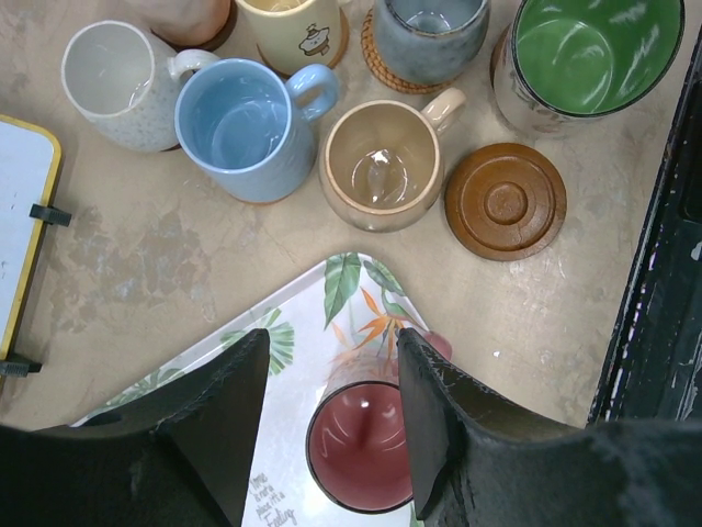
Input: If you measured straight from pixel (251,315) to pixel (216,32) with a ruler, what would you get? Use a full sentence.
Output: The estimated distance from pixel (216,32) to pixel (251,315) is 0.273 m.
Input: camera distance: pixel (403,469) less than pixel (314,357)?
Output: yes
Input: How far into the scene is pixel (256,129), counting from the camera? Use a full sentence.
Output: Pixel (256,129) has a depth from the camera of 0.401 m.
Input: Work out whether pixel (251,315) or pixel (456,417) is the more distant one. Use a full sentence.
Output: Comparing how far pixel (251,315) and pixel (456,417) are from the camera, the farther is pixel (251,315).
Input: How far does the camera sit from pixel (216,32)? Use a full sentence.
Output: From the viewpoint of this photo, pixel (216,32) is 0.406 m away.
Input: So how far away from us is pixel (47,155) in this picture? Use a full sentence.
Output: From the viewpoint of this photo, pixel (47,155) is 0.396 m away.
